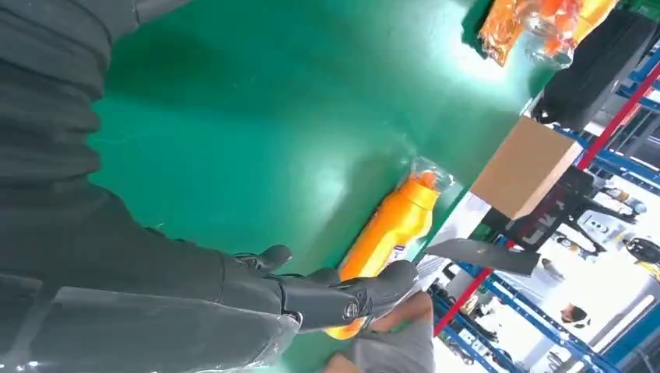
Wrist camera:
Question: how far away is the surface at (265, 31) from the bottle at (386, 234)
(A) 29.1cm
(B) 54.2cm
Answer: (A) 29.1cm

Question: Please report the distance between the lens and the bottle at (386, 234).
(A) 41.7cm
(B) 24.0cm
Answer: (A) 41.7cm

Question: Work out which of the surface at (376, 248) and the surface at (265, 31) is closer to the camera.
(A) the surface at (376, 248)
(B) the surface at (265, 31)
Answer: (B) the surface at (265, 31)

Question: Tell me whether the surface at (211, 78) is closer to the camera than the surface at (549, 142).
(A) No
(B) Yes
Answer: (B) Yes

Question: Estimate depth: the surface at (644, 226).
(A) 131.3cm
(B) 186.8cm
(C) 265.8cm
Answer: (C) 265.8cm

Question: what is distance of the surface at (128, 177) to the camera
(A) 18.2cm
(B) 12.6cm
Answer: (A) 18.2cm

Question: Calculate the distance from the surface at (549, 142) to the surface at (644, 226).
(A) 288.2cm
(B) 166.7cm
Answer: (A) 288.2cm

